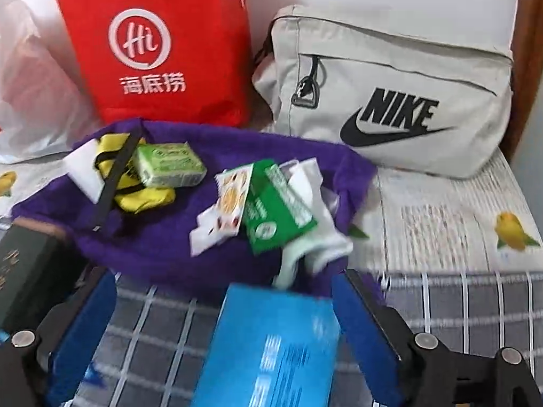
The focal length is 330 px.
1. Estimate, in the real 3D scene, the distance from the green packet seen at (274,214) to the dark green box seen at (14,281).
24.8 centimetres
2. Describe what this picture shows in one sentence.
A robot gripper is over a blue package on a checked cloth, with a purple fabric holder of small packets behind it and a red bag and a pale Nike bag at the back.
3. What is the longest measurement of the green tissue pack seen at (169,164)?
8.2 centimetres
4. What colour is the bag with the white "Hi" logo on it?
The bag is red.
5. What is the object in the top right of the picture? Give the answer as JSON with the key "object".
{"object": "Nike bag"}
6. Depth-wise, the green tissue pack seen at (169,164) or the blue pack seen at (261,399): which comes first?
the blue pack
